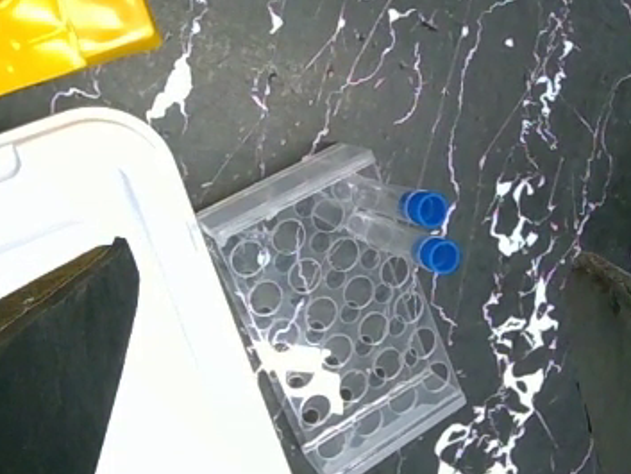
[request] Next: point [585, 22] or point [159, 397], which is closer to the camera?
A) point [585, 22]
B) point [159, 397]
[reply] B
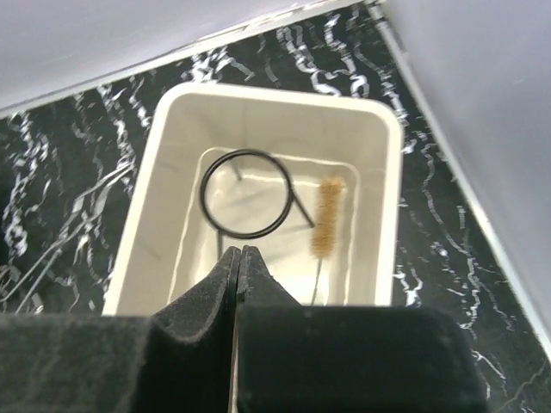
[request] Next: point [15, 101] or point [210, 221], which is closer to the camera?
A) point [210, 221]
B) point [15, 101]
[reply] A
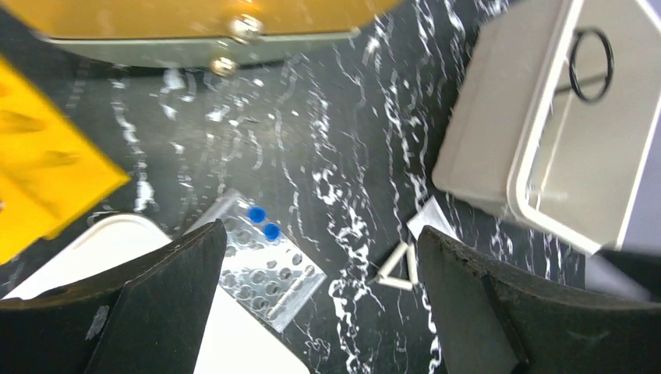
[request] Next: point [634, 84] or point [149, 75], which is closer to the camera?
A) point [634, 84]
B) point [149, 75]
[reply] B
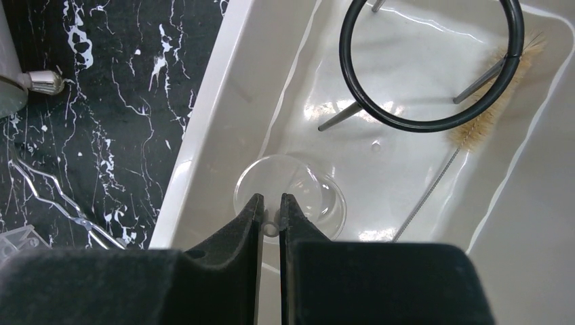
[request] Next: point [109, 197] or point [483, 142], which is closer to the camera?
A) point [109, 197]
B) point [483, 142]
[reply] B
